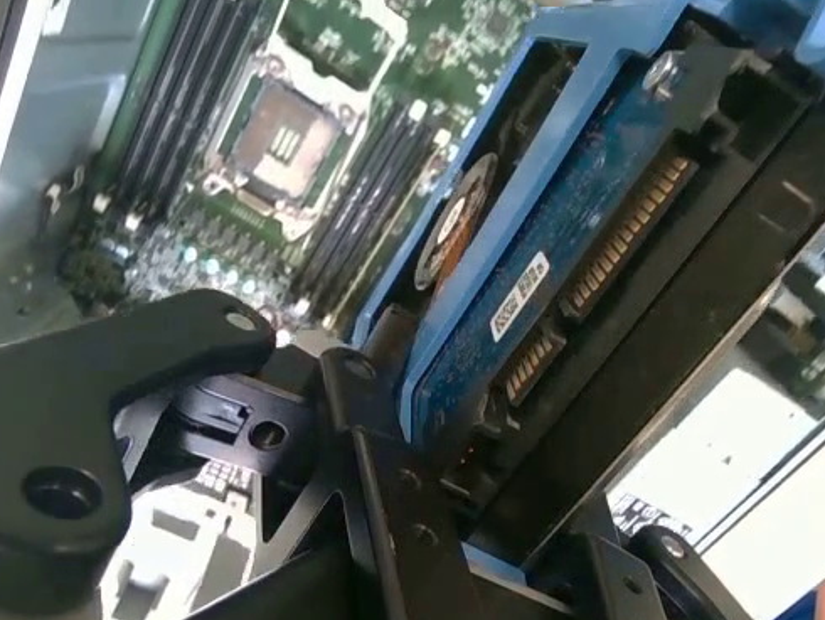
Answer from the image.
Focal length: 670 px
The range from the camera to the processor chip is 409 mm.
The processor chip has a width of 50 mm.
